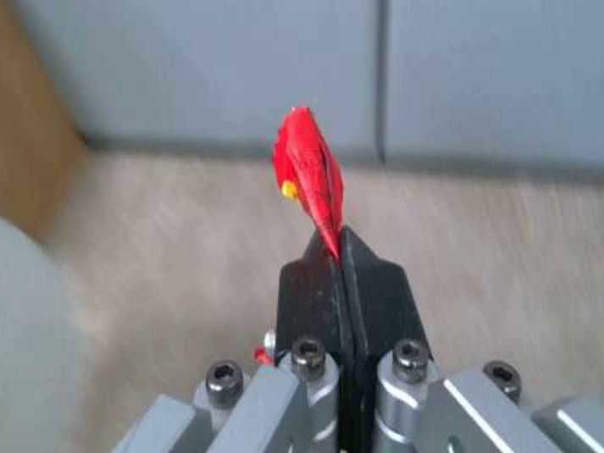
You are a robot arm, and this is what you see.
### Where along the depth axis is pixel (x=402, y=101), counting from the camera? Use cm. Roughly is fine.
61 centimeters

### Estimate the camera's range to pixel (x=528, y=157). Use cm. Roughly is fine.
64 centimeters

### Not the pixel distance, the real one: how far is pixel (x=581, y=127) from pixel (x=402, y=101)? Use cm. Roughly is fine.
25 centimeters

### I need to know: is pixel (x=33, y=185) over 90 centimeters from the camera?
No

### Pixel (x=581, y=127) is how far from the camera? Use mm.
580 millimeters

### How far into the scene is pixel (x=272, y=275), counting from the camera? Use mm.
621 millimeters

